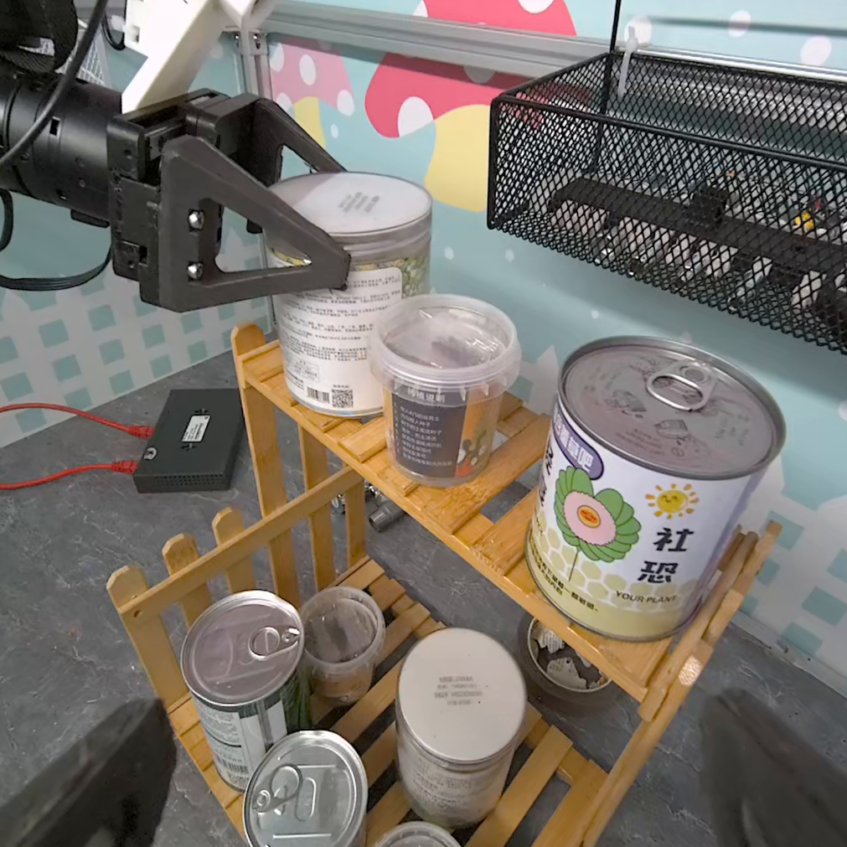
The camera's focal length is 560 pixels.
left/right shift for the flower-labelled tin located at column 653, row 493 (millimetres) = right 68
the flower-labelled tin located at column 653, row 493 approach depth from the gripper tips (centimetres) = 8.7
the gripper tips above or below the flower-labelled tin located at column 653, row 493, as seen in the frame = below
